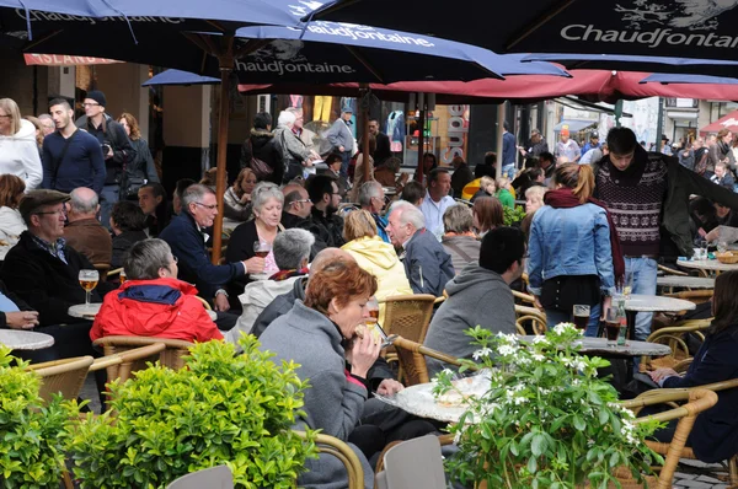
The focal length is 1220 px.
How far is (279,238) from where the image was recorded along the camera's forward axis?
719 centimetres

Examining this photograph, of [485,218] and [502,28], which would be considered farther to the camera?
[485,218]

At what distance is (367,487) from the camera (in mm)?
4551

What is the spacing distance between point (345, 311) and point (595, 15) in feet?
7.01

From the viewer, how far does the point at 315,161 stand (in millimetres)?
19703

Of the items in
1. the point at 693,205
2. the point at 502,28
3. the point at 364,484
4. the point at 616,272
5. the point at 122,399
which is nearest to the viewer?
the point at 122,399

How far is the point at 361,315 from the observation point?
479cm

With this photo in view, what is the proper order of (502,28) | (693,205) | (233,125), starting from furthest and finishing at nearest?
1. (233,125)
2. (693,205)
3. (502,28)

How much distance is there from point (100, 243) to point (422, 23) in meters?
4.06

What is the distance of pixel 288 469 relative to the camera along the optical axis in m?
3.57

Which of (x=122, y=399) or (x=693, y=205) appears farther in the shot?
(x=693, y=205)

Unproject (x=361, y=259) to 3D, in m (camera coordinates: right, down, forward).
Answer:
(-0.05, 0.10, 8.19)

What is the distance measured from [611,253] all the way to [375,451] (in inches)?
144

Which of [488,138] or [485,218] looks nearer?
[485,218]

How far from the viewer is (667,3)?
219 inches

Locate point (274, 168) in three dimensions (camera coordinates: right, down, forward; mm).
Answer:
(-1212, -975, 15758)

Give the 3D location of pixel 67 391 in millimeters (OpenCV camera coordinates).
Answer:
(-1147, 558, 4645)

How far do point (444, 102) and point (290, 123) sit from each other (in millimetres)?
2695

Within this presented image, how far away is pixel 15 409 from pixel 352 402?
1.40 m

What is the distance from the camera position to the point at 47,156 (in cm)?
1250

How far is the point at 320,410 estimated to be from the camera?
439 cm

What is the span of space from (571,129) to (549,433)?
5364cm

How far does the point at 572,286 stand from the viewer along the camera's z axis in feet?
27.6
